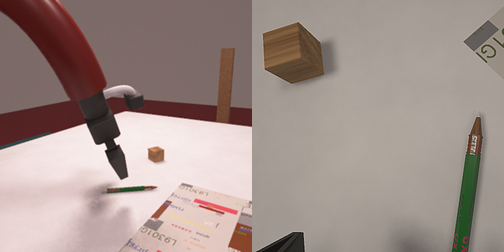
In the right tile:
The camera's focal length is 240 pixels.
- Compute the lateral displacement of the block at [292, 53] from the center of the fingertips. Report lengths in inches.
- 3.2 inches left or so.
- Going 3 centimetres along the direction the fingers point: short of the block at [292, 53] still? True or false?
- True
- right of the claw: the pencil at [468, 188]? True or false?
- True
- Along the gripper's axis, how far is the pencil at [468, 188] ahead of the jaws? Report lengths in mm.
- 42 millimetres.
